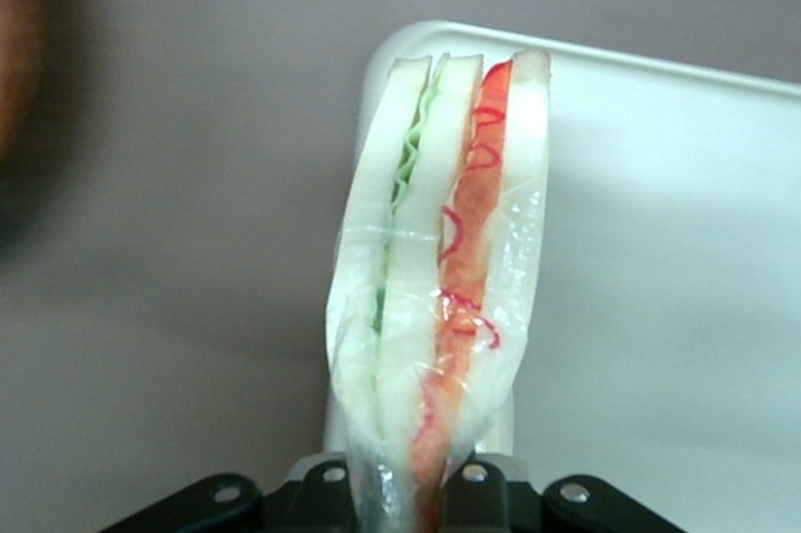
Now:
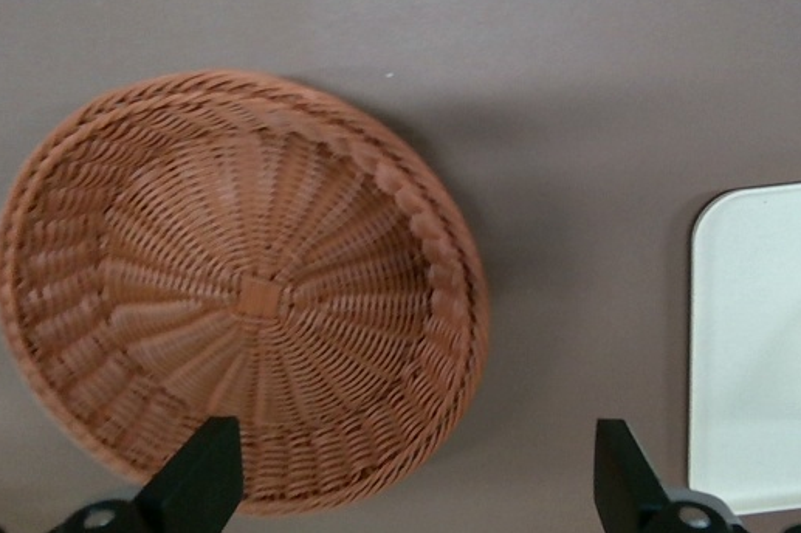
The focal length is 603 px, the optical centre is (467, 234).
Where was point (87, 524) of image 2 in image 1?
on the gripper
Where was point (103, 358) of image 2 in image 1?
out of view
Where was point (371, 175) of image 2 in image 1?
out of view
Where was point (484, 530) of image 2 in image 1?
[59, 440]
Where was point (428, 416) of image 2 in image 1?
out of view
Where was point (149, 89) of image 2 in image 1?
out of view
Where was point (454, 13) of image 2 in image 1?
out of view
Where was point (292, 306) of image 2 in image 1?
out of view
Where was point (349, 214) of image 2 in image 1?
out of view
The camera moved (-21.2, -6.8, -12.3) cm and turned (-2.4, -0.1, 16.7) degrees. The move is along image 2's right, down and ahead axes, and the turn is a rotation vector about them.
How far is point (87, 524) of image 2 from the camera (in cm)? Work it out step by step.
Match in image 1: it moves with the camera, so can't triangulate
Depth by eye: about 10.2 cm
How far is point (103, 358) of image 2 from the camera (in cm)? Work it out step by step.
Match in image 1: out of view, so can't triangulate
Depth by eye: about 40.1 cm
